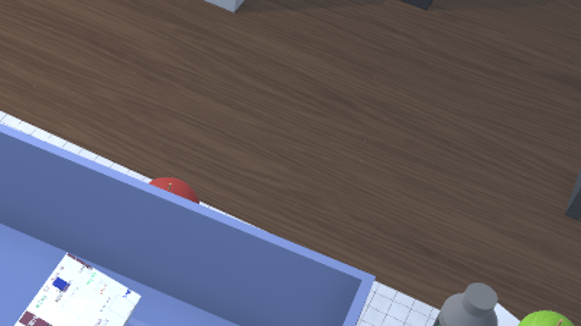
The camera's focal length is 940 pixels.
pixel column 268, row 247 depth value = 998 mm
pixel column 29, row 206 depth value = 1109 mm
pixel column 447, row 179 depth value = 2550 mm
pixel column 278, row 276 depth value = 1024 mm
pixel column 145, row 322 depth value = 1092 mm
pixel column 32, row 77 depth value = 2556 mm
viewer distance to pixel column 224, row 202 = 2360 mm
